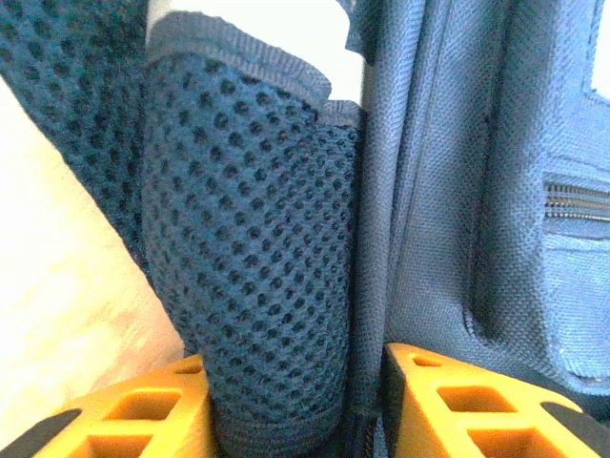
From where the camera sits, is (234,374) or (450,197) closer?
(234,374)

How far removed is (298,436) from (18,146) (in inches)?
3.16

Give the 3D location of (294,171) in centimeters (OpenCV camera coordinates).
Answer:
(-0.1, -1.0, 6.2)

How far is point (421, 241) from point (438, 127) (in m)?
0.026

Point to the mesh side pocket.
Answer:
(257,239)

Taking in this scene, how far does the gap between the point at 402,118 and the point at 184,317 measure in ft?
0.178

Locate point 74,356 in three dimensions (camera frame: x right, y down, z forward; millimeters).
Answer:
(-52, 29, 84)

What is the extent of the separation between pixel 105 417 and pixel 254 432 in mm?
25

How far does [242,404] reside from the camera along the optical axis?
0.214 ft

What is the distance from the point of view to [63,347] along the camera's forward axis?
0.083 meters

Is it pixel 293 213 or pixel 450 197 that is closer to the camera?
pixel 293 213

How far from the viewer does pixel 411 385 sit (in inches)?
2.73

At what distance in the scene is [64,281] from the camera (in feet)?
0.268

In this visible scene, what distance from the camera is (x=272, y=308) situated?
61 mm

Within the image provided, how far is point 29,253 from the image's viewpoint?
0.078 metres

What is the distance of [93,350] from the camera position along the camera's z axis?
0.086 meters

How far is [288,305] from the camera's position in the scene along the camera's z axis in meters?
0.063
